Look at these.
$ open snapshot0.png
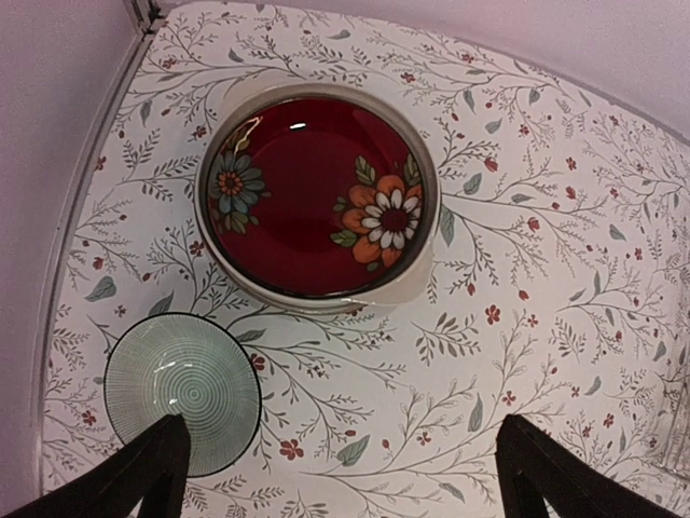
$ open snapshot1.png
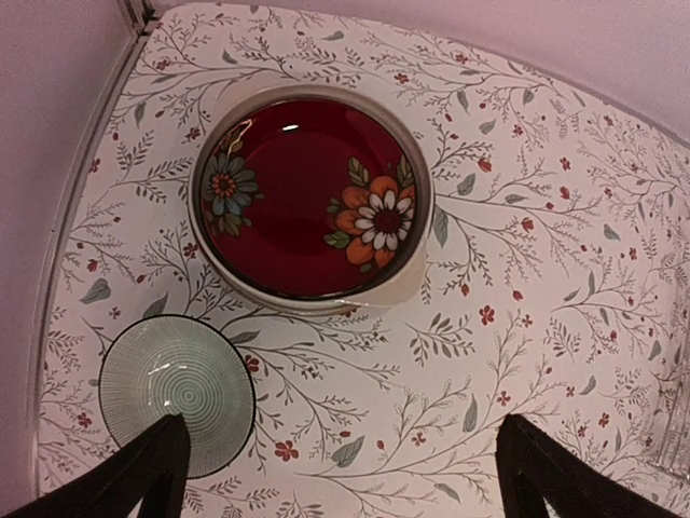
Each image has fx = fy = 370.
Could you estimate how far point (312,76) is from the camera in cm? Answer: 34.6 cm
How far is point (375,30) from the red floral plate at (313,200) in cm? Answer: 25.2 cm
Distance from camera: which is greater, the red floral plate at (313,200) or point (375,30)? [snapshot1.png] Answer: point (375,30)
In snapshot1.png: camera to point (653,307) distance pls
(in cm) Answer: 33.9 cm
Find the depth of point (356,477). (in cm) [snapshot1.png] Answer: 26.3 cm
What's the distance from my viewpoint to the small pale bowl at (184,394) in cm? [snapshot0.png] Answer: 25.2 cm
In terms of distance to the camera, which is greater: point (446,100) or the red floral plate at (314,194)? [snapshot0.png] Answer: point (446,100)
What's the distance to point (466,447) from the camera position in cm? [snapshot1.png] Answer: 27.9 cm
